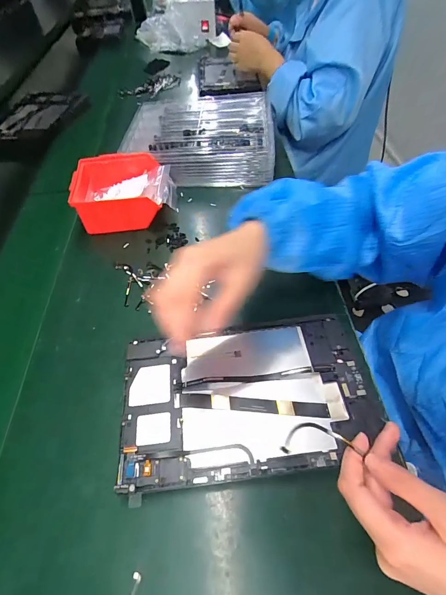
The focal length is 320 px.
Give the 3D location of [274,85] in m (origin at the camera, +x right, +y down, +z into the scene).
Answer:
(0.115, -0.474, 0.725)

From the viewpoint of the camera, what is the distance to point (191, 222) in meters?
0.524

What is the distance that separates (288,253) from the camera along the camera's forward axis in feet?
1.036

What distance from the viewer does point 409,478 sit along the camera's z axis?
211mm

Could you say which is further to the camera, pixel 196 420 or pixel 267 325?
pixel 267 325

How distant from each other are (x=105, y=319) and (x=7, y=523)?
0.223 meters

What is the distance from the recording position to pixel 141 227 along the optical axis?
1.691 ft

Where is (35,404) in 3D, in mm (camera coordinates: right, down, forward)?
(-210, 119, 363)

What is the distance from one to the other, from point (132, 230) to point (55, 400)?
0.272 metres

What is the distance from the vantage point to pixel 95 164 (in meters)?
0.530

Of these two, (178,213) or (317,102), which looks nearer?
(178,213)

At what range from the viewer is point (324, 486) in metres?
0.299

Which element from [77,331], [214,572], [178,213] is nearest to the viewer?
[214,572]

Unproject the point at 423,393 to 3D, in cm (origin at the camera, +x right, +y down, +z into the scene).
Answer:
(19.7, 9.5, 31.9)

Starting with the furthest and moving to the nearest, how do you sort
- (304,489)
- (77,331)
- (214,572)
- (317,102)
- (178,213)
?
(317,102) → (178,213) → (77,331) → (304,489) → (214,572)

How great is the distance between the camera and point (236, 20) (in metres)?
0.739

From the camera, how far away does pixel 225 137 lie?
56.0 cm

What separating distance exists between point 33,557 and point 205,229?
42.9cm

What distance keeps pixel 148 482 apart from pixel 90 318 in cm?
22.4

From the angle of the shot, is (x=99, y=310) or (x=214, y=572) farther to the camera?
(x=99, y=310)

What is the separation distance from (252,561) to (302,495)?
0.067 meters

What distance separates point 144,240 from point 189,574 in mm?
405

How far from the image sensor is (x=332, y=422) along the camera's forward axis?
0.304 meters
